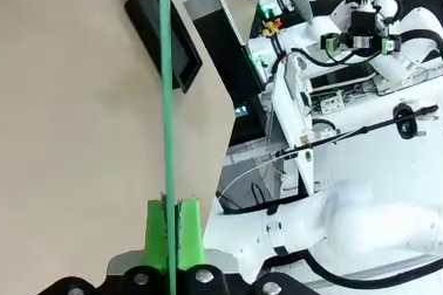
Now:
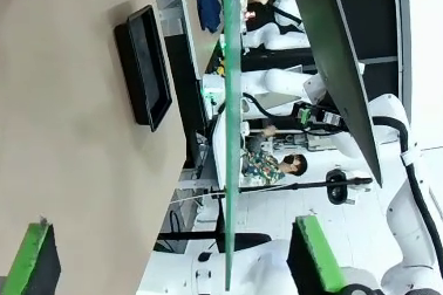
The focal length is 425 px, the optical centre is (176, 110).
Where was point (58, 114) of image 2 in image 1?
[77, 88]
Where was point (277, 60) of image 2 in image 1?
[319, 8]
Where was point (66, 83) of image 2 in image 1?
[80, 60]
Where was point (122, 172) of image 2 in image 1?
[161, 135]
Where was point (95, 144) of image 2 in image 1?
[124, 111]
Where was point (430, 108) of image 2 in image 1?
out of view
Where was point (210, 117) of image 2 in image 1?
[265, 80]
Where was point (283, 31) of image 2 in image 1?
out of view
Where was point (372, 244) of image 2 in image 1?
out of view
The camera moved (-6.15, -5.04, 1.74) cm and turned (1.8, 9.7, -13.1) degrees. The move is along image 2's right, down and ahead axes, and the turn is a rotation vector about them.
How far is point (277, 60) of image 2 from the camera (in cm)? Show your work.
Match in image 1: (319, 8)
Lens distortion: too large to triangulate
Estimated depth ≈ 233.9 cm
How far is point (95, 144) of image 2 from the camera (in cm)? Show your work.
Match in image 1: (124, 111)
Lens distortion: small
Without the rotation = (124, 111) rotated by (-1.8, -9.7, 13.1) degrees = (49, 104)
Disparity in x = 49 − 95 = -46 px
Pixels from centre = 49 − 176 = -127 px
Depth = (focal length × move right − pixels from centre × move ahead) ÷ disparity = (425 × (-6.15) − (-127) × 1.74) ÷ (-46) = (-2613.75 − (-220.98)) ÷ (-46) = -2392.77 ÷ (-46) = 52.0 cm
